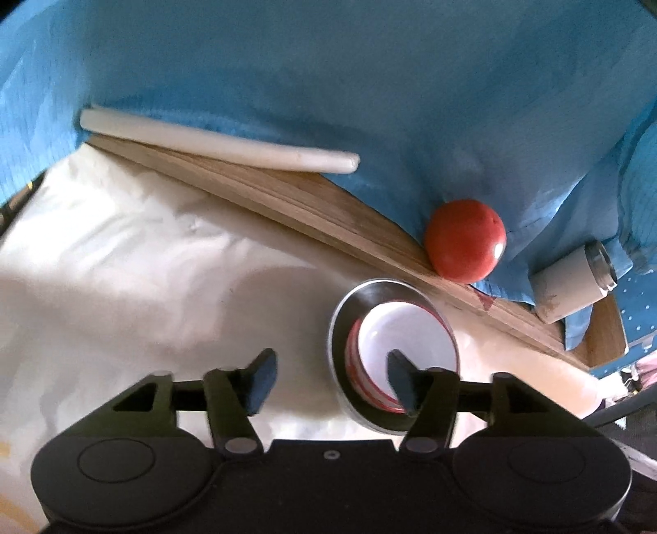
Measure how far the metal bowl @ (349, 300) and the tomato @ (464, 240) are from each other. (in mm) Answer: ~100 millimeters
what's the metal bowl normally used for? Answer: it's normally used for holding or mixing food.
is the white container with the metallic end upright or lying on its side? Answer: lying on its side
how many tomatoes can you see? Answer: just one
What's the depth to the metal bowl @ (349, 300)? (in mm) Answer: ~229 millimeters
